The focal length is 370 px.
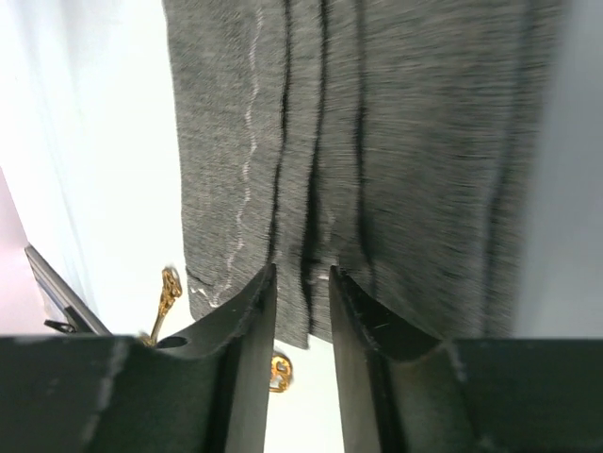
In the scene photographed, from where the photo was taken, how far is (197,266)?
7.63 inches

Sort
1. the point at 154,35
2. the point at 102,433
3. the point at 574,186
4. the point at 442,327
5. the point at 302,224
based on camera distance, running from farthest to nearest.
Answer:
the point at 154,35, the point at 302,224, the point at 442,327, the point at 574,186, the point at 102,433

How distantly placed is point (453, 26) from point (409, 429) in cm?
9.1

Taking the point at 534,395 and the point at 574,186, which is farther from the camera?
the point at 574,186

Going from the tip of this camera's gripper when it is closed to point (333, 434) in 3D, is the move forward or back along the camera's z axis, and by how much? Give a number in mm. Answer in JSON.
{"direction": "forward", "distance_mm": 62}

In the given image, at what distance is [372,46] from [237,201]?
0.09 metres

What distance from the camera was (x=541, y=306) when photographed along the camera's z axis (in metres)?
0.11

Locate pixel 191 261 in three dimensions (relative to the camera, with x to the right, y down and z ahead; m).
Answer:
(-0.061, 0.017, 0.196)

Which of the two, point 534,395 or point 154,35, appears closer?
point 534,395

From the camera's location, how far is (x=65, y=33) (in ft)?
0.90

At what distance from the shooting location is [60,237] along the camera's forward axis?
1.638 ft

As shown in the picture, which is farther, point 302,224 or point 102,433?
point 302,224

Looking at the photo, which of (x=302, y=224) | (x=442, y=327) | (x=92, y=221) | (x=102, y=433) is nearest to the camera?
(x=102, y=433)

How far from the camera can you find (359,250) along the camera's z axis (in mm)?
144

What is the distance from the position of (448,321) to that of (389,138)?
0.06 metres

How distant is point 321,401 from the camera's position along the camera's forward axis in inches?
8.15

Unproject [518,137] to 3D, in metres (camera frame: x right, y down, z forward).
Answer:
(0.054, -0.023, 0.093)

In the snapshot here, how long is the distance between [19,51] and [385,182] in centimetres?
41.6

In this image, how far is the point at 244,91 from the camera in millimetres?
150

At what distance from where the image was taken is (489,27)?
3.38 inches

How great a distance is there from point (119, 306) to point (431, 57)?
1.388 ft

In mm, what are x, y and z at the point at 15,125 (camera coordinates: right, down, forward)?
(-371, -132, 465)

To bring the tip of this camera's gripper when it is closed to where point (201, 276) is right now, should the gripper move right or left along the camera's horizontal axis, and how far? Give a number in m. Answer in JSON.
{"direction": "left", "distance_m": 0.054}

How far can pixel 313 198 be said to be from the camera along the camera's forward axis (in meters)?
0.15

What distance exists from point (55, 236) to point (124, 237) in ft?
0.89

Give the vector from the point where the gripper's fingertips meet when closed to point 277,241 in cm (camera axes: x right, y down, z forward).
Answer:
(-1.1, -1.2, 1.3)

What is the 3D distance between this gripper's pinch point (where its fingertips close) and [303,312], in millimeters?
30
